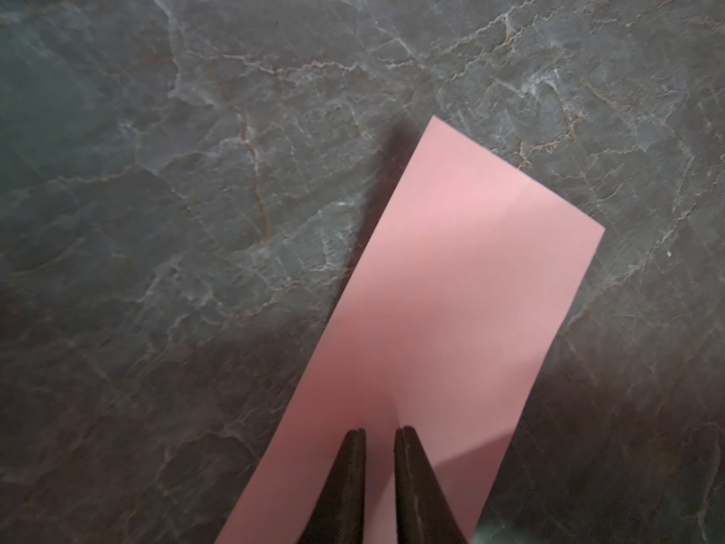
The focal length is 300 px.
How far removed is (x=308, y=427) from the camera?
0.097 meters

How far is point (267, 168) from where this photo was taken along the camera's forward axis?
104 millimetres

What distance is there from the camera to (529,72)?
0.132 m

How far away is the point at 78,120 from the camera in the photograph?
0.095 meters

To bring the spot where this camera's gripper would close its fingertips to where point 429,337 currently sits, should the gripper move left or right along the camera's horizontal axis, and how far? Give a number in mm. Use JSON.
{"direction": "right", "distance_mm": 18}

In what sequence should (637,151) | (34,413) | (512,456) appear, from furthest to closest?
(637,151) → (512,456) → (34,413)

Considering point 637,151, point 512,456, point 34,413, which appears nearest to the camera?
point 34,413

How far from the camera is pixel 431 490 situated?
2.69 inches

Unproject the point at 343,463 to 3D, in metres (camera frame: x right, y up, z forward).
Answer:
(-0.005, -0.046, 0.079)

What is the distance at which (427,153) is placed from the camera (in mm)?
107

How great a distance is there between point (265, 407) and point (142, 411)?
0.033m

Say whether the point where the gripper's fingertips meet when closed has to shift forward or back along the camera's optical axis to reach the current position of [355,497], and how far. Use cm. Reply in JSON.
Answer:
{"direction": "back", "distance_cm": 2.5}

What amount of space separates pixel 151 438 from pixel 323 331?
5.4 centimetres

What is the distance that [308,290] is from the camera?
0.102 metres

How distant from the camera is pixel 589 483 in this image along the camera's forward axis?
4.50 inches

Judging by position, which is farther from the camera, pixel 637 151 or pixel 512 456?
pixel 637 151

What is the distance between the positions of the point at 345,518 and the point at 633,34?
0.235 meters

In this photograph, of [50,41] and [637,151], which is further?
[637,151]

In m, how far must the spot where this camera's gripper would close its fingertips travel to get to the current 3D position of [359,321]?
0.036

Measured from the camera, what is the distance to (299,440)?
9.7 centimetres

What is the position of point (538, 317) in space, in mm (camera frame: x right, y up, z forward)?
(69, -17, 116)

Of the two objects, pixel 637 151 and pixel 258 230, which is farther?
pixel 637 151

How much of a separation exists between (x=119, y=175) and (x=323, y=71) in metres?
0.074

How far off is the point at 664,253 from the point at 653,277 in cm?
1.4

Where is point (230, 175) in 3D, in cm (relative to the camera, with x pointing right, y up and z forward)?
(-4.2, 2.9, 10.2)

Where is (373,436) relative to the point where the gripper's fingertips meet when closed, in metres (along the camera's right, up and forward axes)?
(-0.002, -0.001, 0.006)

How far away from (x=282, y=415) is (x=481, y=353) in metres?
0.071
